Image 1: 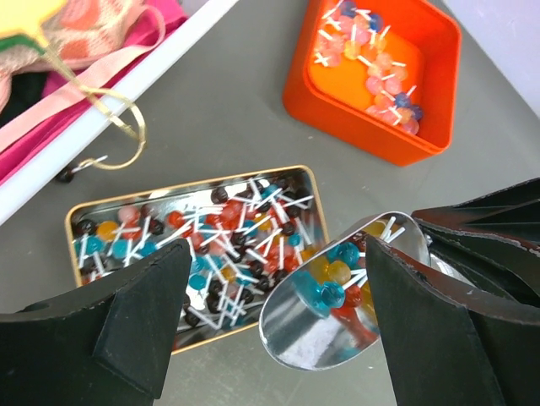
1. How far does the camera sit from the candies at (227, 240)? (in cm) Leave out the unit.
28.1
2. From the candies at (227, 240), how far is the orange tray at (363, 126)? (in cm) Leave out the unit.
18.2
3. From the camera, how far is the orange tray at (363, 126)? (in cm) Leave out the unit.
34.0
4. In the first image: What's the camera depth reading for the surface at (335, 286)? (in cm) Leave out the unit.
19.0
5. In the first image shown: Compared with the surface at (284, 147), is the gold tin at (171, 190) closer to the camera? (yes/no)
Yes.
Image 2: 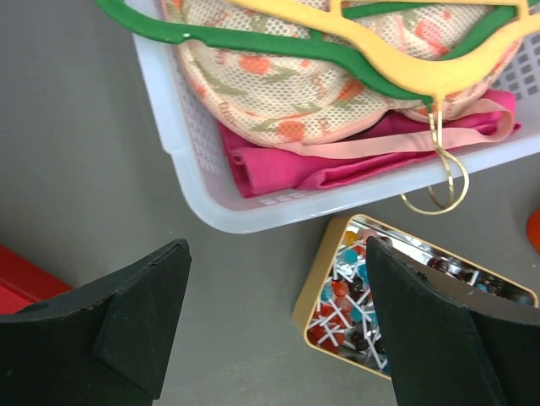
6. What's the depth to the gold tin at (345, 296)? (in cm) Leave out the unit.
30.3
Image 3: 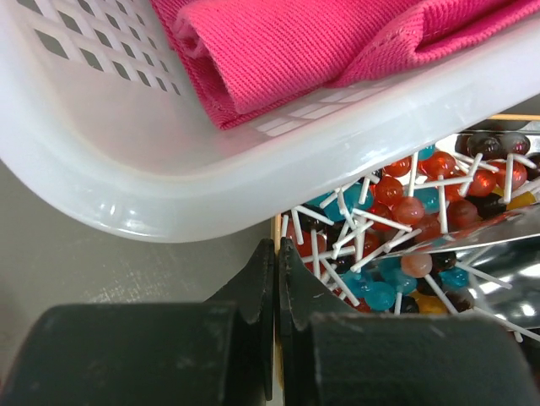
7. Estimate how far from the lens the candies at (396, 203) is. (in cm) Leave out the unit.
16.4
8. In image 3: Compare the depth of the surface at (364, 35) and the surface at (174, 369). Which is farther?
surface at (364, 35)
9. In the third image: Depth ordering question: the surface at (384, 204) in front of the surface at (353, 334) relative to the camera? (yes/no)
No.
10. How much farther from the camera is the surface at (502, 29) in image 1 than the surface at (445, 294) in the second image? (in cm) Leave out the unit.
41.7
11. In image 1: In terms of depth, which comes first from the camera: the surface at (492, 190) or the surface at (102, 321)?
surface at (102, 321)
